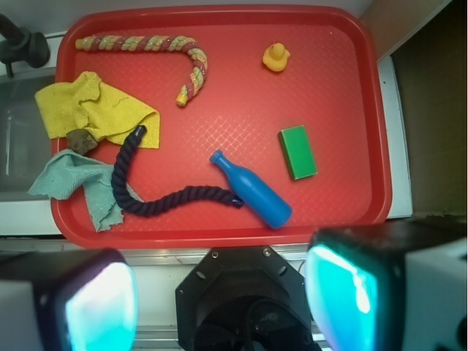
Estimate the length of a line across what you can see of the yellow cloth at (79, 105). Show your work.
True size ≈ 15.7 cm
Endpoints: (37, 101), (159, 113)
Size in pixels = √((159 − 37)² + (113 − 101)²) = 123 px
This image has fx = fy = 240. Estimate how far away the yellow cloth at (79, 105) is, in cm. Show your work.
Distance from the camera = focal length × true size ÷ size in pixels = 240 × 15.7 ÷ 123 = 30.6 cm
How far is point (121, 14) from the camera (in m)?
0.298
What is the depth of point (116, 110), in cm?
29.6
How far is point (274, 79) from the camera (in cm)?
31.3
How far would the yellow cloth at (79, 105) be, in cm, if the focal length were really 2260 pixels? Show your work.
Distance from the camera = focal length × true size ÷ size in pixels = 2260 × 15.7 ÷ 123 = 288.5 cm
